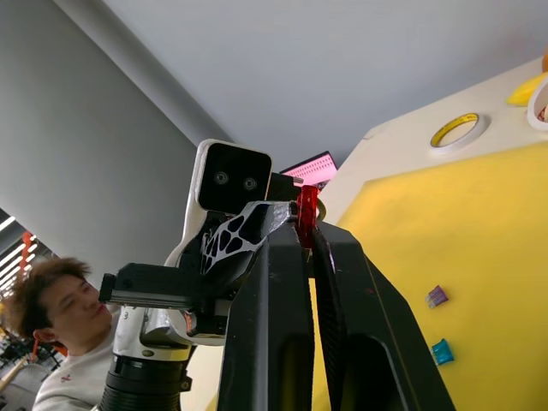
1. Along the camera's optical axis, how much farther is the spot at <83, 359> than the spot at <258, 170>?
25.9 inches, approximately.
2. Along the camera's optical axis, how much farther is the spot at <352, 159> than the spot at <455, 299>?
19.8 inches, approximately.
3. Along the camera's optical axis, how much farther is the spot at <344, 175> than the spot at <467, 115>?
7.6 inches, approximately.
4. how far away is the spot at <79, 318> from the camera in this shot
The depth is 33.9 inches.
5. The spot at <79, 318> and the spot at <352, 159>: distance?
Just about 31.4 inches.
